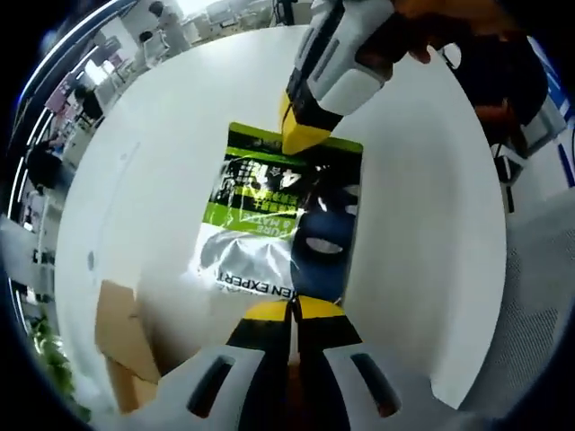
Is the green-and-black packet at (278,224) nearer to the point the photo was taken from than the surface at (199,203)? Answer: Yes.
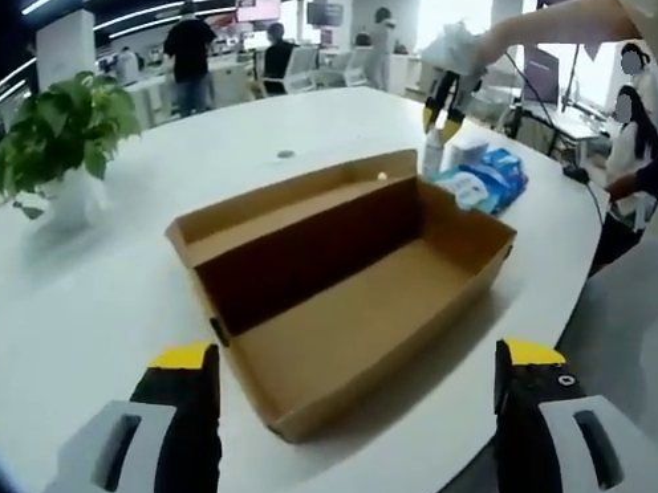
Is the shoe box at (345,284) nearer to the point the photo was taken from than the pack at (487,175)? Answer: Yes.
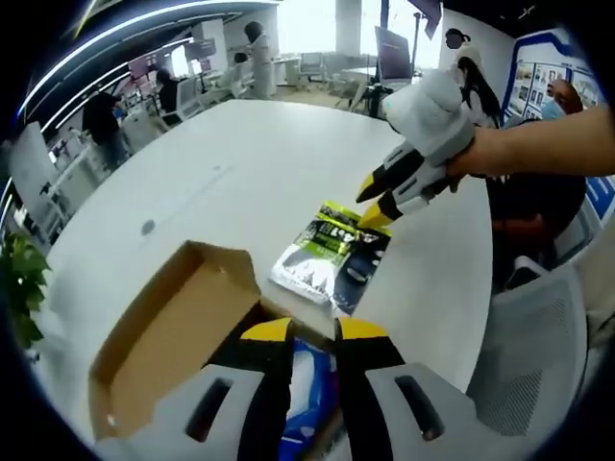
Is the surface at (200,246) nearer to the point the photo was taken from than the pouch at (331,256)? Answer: Yes.
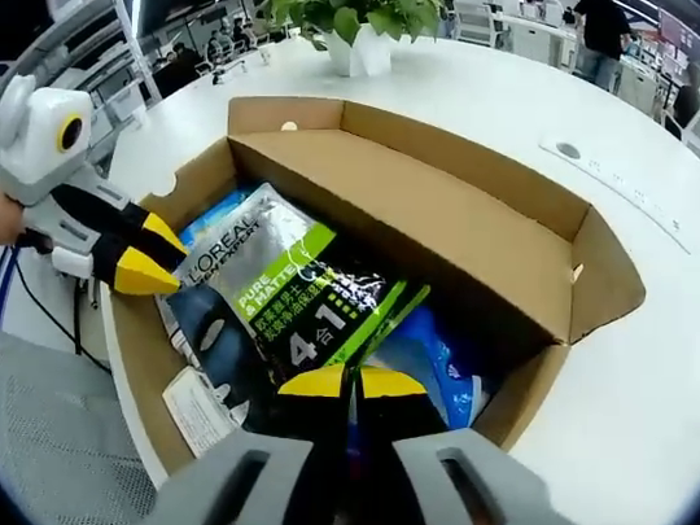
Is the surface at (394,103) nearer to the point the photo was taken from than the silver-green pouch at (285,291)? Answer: No.
